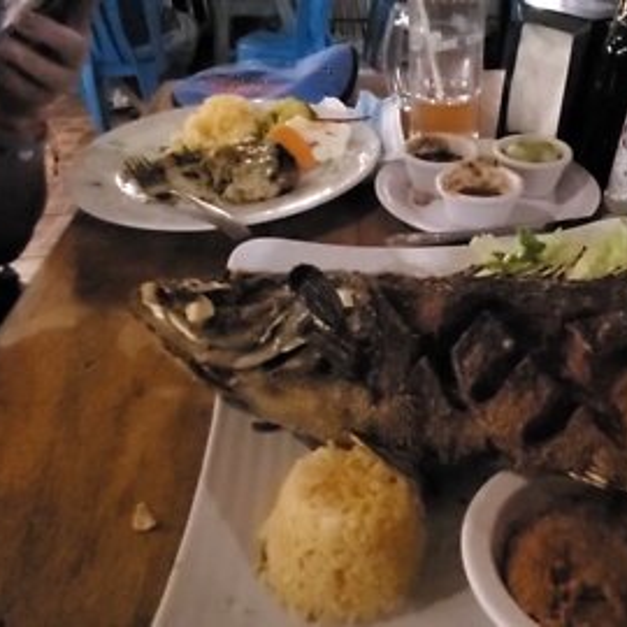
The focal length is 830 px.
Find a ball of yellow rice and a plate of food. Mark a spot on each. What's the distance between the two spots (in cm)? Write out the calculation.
Ball of yellow rice: at (219, 124), depth ~ 73.1 cm
Plate of food: at (226, 163), depth ~ 68.9 cm
Gap in the image plane ~ 4.6 cm
Depth gap = 73.1 - 68.9 = 4.2 cm
Straight-line distance = sqrt(gap in the image plane**2 + depth gap**2) = sqrt(4.6**2 + 4.2**2) = 6.2 cm
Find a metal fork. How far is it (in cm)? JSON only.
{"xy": [161, 189], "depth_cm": 67.2}
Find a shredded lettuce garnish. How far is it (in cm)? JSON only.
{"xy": [558, 254], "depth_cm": 60.8}
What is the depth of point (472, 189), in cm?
67.0
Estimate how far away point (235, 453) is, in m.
0.464
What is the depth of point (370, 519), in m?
0.412
